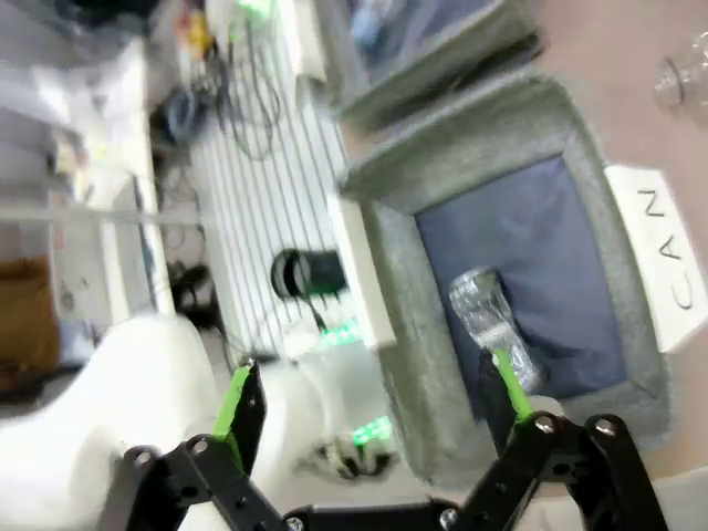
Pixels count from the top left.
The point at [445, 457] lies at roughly 33.9 cm from the camera.
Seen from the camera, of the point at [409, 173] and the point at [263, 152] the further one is the point at [263, 152].
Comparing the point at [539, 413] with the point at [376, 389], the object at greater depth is the point at [376, 389].
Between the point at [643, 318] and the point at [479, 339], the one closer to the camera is the point at [643, 318].
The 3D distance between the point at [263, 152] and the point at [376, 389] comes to 49.9 cm.
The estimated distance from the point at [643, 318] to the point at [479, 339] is 14.6 cm.
